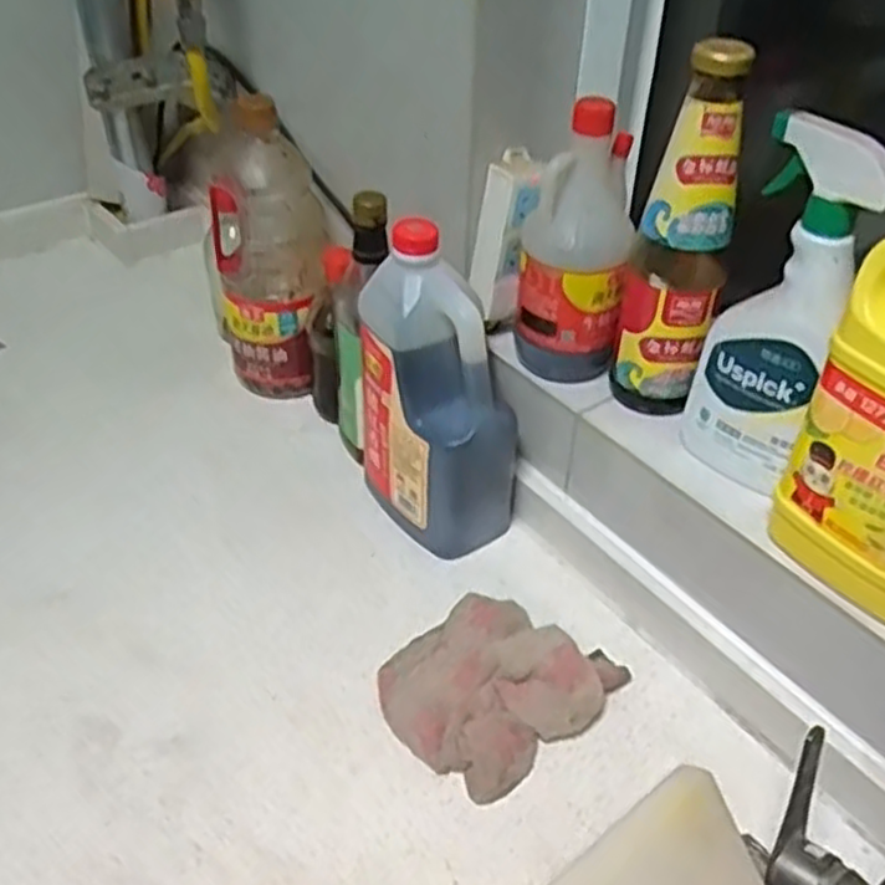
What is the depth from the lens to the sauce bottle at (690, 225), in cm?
63.2
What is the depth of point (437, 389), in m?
0.680
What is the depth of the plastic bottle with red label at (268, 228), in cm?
88.0
